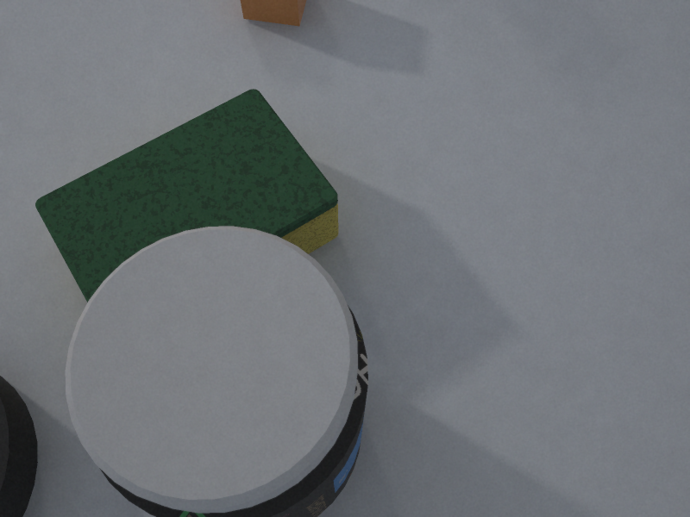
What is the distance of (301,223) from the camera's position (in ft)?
0.854

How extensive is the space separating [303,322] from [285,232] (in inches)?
3.76

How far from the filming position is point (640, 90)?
1.076 ft

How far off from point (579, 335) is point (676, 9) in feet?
0.645

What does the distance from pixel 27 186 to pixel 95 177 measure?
60 mm

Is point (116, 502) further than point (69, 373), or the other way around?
point (116, 502)

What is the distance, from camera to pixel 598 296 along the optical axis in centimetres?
28.2

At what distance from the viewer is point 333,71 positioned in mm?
333

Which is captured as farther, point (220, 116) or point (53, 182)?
point (53, 182)

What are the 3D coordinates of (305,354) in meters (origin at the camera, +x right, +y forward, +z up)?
(-0.010, 0.164, -0.024)

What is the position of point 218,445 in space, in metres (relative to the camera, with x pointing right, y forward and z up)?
(-0.030, 0.155, -0.044)

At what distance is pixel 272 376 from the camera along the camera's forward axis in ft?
0.530

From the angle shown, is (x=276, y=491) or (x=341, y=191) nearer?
(x=276, y=491)

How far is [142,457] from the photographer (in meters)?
0.154

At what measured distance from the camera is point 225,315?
0.552 feet

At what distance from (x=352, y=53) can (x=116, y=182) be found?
0.141m

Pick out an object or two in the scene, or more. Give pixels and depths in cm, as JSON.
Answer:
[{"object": "jar", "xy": [220, 378], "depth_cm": 16.1}]

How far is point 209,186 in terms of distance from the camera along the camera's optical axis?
0.264 m
